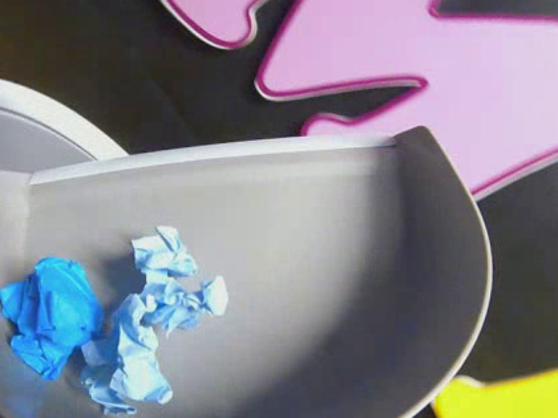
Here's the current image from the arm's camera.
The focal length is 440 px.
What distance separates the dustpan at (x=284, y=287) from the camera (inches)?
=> The dustpan at (x=284, y=287) sits about 6.6 inches away.
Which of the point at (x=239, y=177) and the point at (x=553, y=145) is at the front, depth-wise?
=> The point at (x=239, y=177) sits closer.
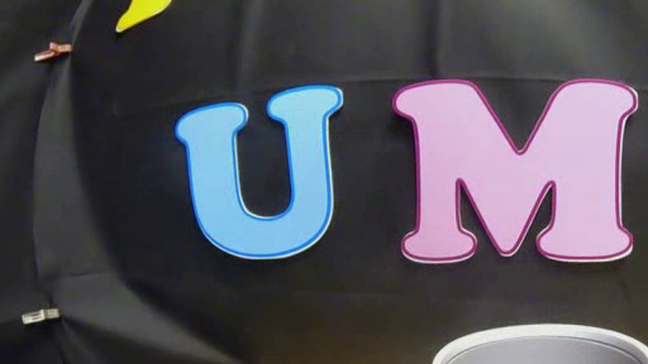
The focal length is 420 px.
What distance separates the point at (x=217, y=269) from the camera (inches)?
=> The point at (x=217, y=269) sits about 30.6 inches away.
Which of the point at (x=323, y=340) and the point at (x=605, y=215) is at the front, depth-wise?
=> The point at (x=605, y=215) sits closer.
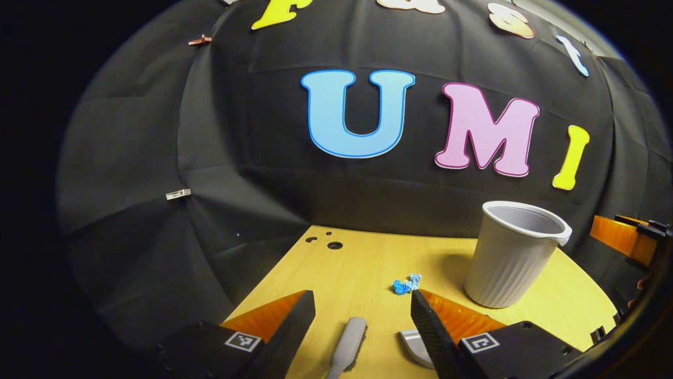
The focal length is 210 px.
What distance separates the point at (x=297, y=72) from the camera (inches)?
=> The point at (x=297, y=72) sits about 21.5 inches away.
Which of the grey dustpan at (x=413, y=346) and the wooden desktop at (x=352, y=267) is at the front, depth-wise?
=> The grey dustpan sits closer.
